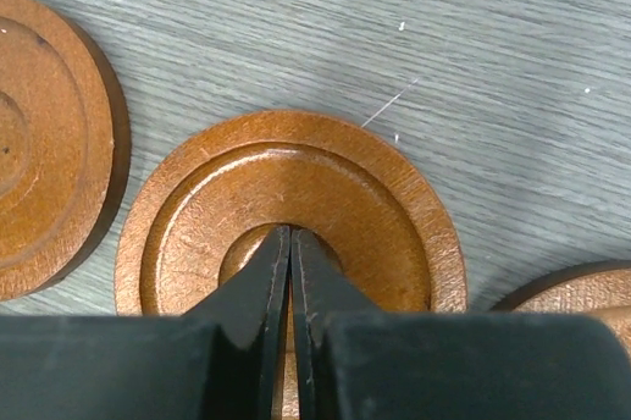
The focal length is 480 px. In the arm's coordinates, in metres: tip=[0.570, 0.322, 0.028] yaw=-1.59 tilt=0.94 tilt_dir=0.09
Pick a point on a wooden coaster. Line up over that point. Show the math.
Wooden coaster: pixel (22, 120)
Spot straight below the gripper: (292, 236)
Error right in the image ≈ -0.096 m
Error up in the image ≈ 0.040 m
Image right, in the arm's axes = (cos(yaw), sin(yaw)) = (cos(-1.59), sin(-1.59)) = (-0.019, -1.000)
Image up, in the arm's axes = (-sin(yaw), cos(yaw)) = (1.000, -0.019)
Move = error right × image right + error up × image up = -0.096 × (-0.019, -1.000) + 0.040 × (1.000, -0.019) = (0.042, 0.095) m
Goal = tip + move = (0.570, 0.322) + (0.042, 0.095) = (0.612, 0.417) m
Length of the move = √(0.042² + 0.095²) = 0.104 m
Already lined up (within 0.02 m)? 0.104 ≥ 0.02, so no
